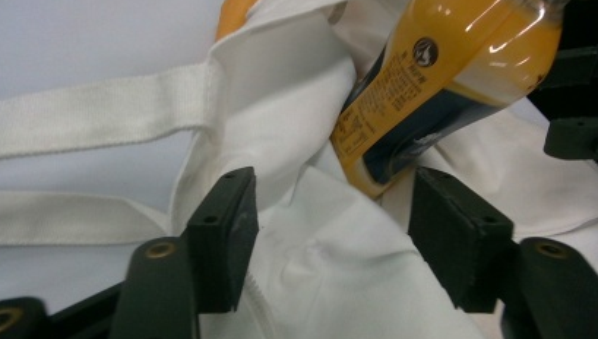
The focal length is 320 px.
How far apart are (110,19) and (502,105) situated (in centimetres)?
23.3

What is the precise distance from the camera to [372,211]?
0.489 feet

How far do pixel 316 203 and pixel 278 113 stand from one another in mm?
50

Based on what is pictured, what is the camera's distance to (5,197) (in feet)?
0.479

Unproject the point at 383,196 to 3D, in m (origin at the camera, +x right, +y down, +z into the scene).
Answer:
(0.052, 0.017, 0.195)

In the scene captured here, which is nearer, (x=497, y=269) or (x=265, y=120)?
(x=497, y=269)

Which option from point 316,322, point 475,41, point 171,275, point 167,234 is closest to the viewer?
point 171,275

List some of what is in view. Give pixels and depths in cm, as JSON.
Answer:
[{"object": "bottle", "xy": [445, 62], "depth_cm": 11.3}]

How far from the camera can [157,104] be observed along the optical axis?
0.373ft

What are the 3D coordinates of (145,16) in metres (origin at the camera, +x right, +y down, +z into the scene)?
(-0.107, -0.106, 0.221)

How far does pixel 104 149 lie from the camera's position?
0.171 meters

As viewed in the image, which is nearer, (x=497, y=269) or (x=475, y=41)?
(x=497, y=269)

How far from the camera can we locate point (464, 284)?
0.236 feet

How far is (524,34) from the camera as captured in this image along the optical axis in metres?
0.104

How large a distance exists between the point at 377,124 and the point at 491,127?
0.374 feet

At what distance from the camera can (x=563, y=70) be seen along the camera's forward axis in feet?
0.745

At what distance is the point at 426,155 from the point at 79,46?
0.725ft

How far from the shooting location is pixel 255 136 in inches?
5.90
